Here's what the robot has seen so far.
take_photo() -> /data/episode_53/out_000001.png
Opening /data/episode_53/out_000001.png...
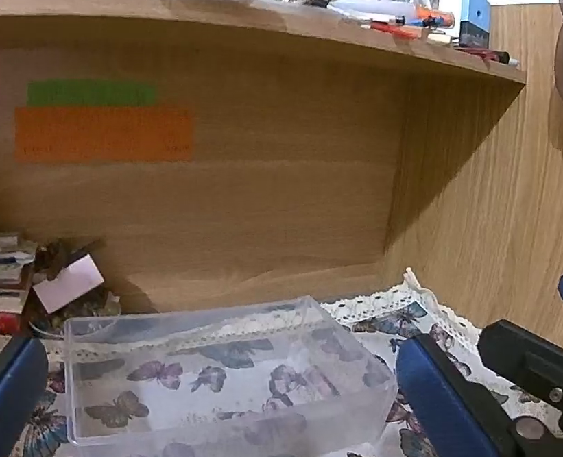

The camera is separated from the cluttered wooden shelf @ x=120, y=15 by 21.7cm.
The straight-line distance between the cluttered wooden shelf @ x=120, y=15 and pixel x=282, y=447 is 32.6cm.
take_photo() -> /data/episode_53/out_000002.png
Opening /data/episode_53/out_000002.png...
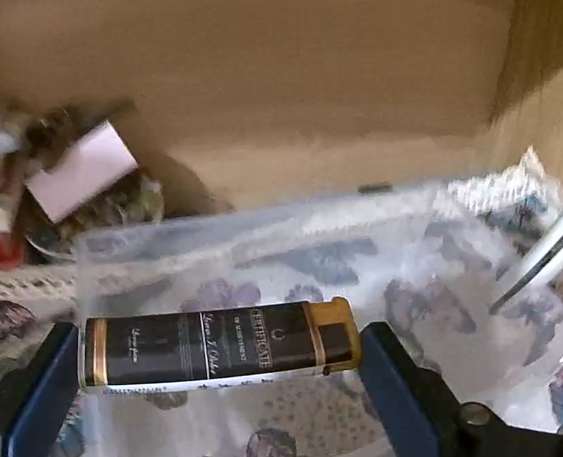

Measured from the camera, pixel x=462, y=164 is 51.1cm away.
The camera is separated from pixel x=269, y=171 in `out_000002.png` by 40.3cm.
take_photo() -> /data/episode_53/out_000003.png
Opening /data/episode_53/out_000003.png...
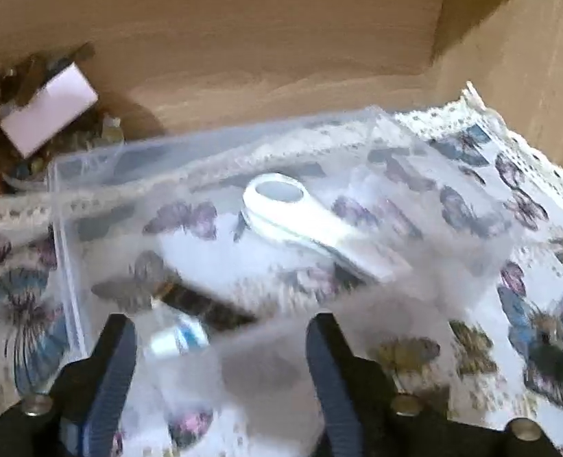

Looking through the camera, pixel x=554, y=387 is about 23.1cm away.
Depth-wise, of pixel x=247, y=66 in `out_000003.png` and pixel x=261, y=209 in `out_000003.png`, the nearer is pixel x=261, y=209 in `out_000003.png`.
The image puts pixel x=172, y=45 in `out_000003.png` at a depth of 34.9cm.
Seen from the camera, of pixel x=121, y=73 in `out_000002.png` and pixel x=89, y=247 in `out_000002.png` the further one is pixel x=121, y=73 in `out_000002.png`.
